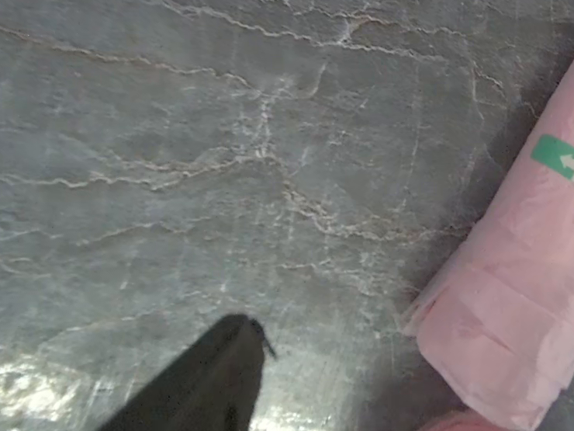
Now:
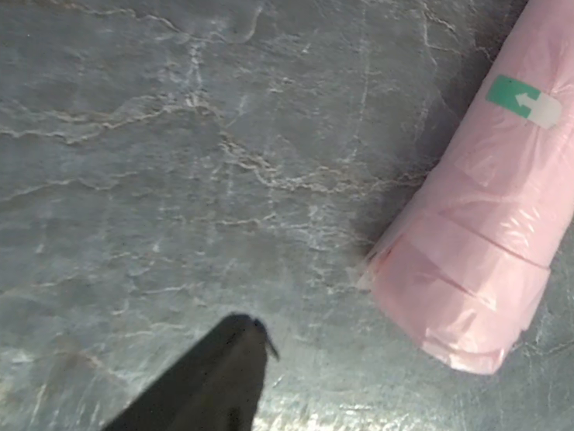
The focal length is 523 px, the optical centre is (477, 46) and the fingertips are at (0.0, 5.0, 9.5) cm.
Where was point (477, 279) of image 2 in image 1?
[519, 336]
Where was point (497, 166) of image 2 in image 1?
[541, 226]
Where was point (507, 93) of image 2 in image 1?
[552, 153]
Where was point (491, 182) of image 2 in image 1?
[535, 242]
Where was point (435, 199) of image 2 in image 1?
[480, 254]
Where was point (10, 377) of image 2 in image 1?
[93, 403]
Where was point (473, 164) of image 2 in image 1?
[518, 222]
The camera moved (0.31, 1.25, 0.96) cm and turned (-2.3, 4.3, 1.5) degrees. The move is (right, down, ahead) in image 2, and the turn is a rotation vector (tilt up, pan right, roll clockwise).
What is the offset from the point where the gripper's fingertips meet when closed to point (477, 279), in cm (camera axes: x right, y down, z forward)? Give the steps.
Match in image 1: (519, 336)
Lens distortion: small, but non-square pixels can throw off triangulation
Estimated depth ≈ 16.0 cm
Right of the camera ≈ 0.0 cm
Down from the camera ≈ 6.7 cm
Offset = (right, down, depth) - fingertips = (0.0, 6.7, 16.0) - (0.0, 5.0, 9.5) = (0.0, 1.7, 6.5) cm
If I closed now, would that point be between the fingertips? no
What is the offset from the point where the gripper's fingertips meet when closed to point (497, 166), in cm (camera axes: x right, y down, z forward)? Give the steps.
Match in image 1: (541, 226)
Lens distortion: small, but non-square pixels can throw off triangulation
Estimated depth ≈ 17.0 cm
Right of the camera ≈ 0.6 cm
Down from the camera ≈ 3.7 cm
Offset = (right, down, depth) - fingertips = (0.6, 3.7, 17.0) - (0.0, 5.0, 9.5) = (0.6, -1.3, 7.5) cm
If I closed now, would that point be between the fingertips? no
